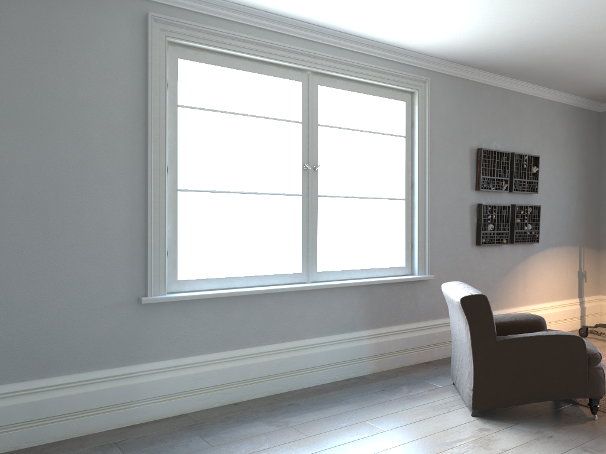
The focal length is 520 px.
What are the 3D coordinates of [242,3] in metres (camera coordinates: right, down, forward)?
(-0.41, -1.50, 3.58)

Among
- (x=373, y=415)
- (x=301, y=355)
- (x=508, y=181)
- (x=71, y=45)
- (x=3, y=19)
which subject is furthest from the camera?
(x=508, y=181)

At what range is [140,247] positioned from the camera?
3284 millimetres

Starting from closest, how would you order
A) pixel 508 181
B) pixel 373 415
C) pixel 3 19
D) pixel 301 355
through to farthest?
pixel 3 19 < pixel 373 415 < pixel 301 355 < pixel 508 181

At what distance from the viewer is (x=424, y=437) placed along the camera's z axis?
3.03 m

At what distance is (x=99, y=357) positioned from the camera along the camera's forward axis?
314cm

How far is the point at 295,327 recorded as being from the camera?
3949mm

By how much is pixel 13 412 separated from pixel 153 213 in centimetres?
134

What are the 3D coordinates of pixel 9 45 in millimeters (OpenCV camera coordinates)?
(-1610, -975, 2875)

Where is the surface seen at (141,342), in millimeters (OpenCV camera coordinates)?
(-1014, 746, 3287)

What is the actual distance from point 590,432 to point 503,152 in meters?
2.98

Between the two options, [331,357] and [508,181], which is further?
[508,181]

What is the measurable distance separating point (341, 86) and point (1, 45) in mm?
2411

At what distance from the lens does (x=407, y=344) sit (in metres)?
4.57

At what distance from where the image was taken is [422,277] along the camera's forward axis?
465 cm

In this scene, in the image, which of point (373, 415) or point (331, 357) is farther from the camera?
point (331, 357)

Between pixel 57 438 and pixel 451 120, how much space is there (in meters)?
4.08

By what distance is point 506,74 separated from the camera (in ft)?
17.2

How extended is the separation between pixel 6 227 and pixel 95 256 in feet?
1.63

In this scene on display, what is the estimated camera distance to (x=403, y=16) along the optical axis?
3799 mm

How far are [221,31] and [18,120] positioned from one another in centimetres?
142

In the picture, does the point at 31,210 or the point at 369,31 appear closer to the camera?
the point at 31,210

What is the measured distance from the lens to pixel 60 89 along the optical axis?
302 centimetres
